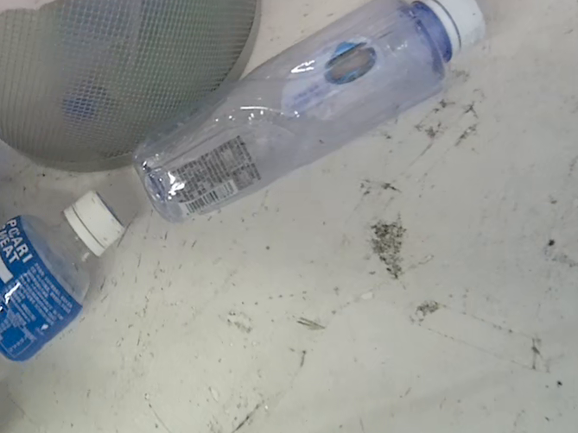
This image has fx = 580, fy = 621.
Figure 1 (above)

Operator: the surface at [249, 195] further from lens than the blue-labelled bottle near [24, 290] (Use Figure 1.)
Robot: yes
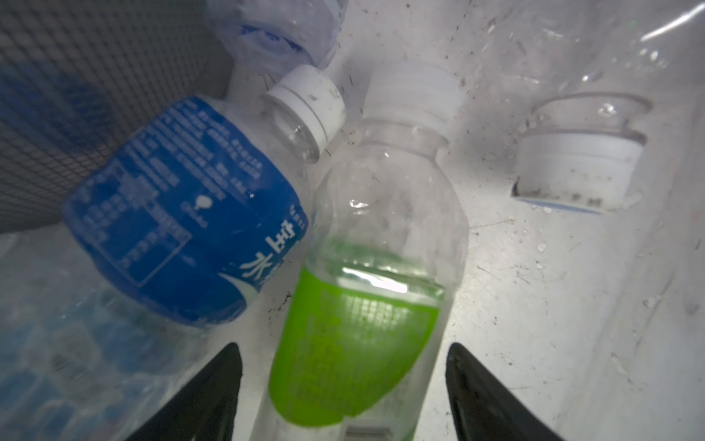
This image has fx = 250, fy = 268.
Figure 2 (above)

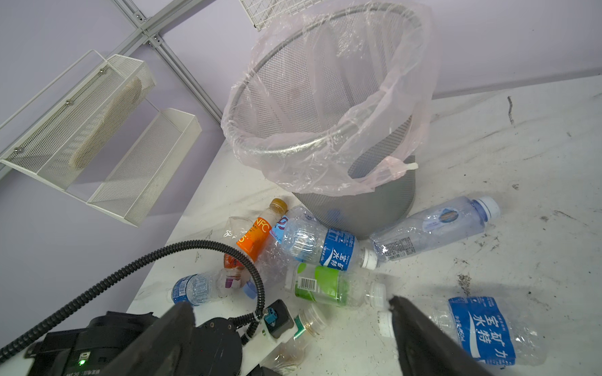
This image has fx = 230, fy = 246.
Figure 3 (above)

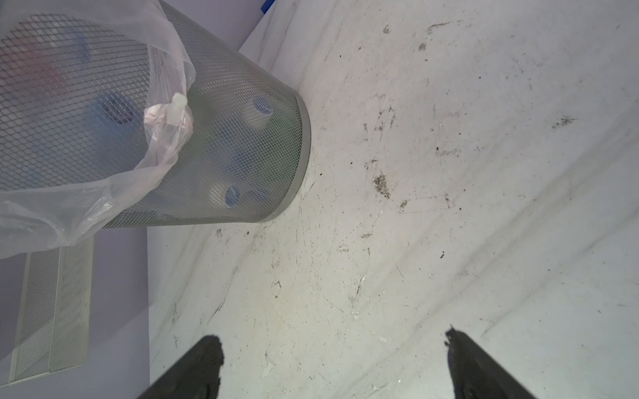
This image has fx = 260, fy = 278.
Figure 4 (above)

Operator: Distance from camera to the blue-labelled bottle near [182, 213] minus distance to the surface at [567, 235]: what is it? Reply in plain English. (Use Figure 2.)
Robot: About -5.5 cm.
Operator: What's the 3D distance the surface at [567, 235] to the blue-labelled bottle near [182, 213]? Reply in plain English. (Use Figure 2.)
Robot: About 15.9 cm.
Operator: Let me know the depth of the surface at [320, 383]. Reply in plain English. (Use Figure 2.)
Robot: Somewhere near 6.8 cm.
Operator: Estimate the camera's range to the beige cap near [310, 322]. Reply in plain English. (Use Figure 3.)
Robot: 37.4 cm from the camera.
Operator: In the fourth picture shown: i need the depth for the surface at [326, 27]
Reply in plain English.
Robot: It's about 36.8 cm away.
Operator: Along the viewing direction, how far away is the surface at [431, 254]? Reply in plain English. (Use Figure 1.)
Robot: Depth: 33.3 cm.
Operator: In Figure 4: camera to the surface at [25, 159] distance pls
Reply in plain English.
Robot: Roughly 15.9 cm from the viewpoint.
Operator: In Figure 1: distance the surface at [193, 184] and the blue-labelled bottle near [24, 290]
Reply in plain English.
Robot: Just about 10.2 cm.
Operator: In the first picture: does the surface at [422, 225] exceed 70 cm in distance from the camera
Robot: no
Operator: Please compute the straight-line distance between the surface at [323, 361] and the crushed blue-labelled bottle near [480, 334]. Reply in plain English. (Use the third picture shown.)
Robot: About 21.7 cm, straight-line.
